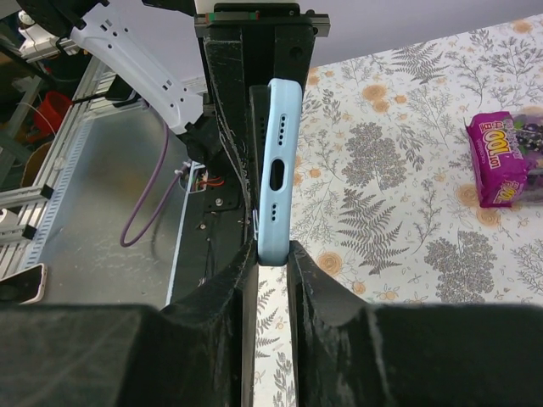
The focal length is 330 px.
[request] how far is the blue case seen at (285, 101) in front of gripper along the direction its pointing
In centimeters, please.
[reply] 2.5
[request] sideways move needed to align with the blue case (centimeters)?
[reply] right: 0.6
